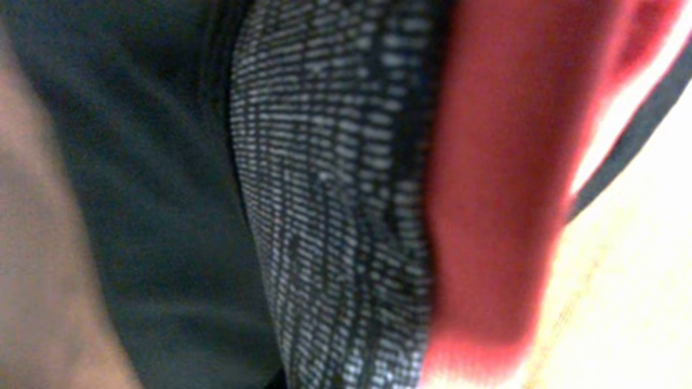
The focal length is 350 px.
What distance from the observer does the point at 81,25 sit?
0.455 feet

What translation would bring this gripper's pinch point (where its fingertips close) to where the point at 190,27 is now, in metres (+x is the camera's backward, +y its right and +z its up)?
(-0.039, -0.058, 0.098)

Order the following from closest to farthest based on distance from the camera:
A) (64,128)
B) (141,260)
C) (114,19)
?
(114,19), (64,128), (141,260)

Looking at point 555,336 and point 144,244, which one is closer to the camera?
point 555,336

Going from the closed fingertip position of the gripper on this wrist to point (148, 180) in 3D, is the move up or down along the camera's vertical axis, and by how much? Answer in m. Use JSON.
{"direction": "up", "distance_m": 0.041}

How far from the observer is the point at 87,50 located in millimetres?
143

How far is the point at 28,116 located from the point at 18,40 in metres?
0.033

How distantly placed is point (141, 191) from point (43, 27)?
0.247 ft

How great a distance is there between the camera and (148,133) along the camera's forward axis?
0.155 meters

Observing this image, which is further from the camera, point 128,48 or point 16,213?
point 16,213

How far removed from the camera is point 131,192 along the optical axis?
166 mm

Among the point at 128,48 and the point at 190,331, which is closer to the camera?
the point at 128,48

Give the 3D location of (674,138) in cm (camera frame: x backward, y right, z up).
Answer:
(-12.1, 11.5, 1.9)

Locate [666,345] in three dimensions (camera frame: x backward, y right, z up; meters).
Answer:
(-0.149, 0.139, -0.065)

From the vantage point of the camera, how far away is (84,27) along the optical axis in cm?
13.9

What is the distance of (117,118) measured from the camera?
153mm

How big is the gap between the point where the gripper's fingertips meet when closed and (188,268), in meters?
0.116

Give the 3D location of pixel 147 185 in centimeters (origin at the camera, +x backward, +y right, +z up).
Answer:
(-16.4, -9.2, 0.4)

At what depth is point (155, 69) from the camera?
0.468ft

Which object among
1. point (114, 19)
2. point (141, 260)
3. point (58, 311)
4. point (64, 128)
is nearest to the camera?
point (114, 19)

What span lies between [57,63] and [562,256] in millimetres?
226

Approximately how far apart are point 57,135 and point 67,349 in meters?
0.137

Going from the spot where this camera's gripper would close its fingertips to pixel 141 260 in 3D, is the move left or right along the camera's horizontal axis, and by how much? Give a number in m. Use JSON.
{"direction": "left", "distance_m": 0.104}

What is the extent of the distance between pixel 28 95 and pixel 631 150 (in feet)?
0.806

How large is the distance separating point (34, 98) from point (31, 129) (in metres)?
0.015

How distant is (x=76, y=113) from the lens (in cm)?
15.5

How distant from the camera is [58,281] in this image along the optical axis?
19.3cm
